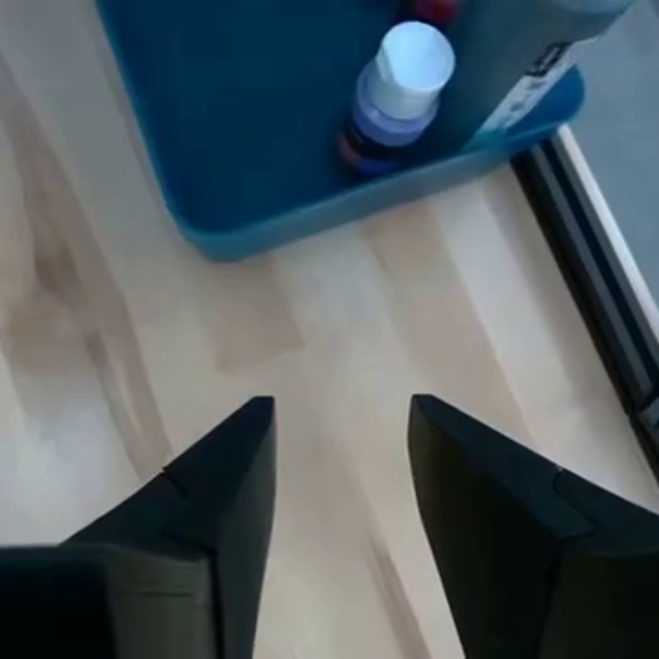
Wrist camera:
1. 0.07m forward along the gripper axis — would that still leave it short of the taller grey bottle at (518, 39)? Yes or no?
yes
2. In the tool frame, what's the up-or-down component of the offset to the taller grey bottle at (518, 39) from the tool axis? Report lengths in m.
0.076m up
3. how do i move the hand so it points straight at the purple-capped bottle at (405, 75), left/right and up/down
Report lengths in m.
0.026m to the right / 0.064m up
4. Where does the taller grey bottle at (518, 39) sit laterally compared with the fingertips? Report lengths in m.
0.063m to the right
